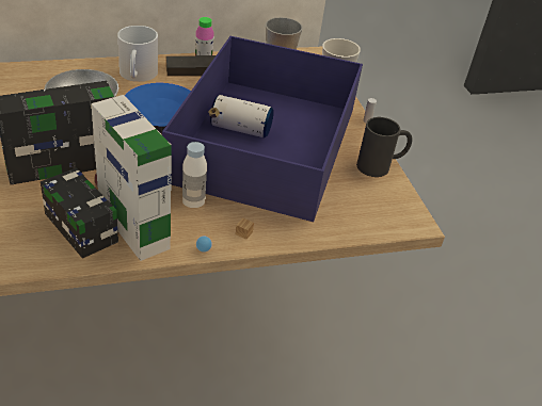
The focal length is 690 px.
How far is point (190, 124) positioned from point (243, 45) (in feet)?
0.87

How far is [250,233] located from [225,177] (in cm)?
11.8

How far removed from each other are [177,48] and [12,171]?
664mm

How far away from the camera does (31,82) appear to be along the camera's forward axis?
1.54 m

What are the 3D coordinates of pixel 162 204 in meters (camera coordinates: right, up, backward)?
(-0.175, -0.002, -1.106)

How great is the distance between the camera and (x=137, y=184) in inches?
41.36

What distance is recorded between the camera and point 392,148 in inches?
53.69

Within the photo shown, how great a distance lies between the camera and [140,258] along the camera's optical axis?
3.782ft

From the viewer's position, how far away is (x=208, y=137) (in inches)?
56.66

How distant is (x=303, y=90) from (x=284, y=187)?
40.1cm

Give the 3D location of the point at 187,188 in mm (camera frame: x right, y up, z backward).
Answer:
(-153, 27, -1246)

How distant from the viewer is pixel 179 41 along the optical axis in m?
1.75

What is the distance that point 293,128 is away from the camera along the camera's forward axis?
58.93 inches

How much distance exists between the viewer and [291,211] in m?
1.28

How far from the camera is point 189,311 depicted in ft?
6.20

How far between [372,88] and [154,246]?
1.91 meters

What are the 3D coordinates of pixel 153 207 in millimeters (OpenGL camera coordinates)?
(-190, -7, -1097)
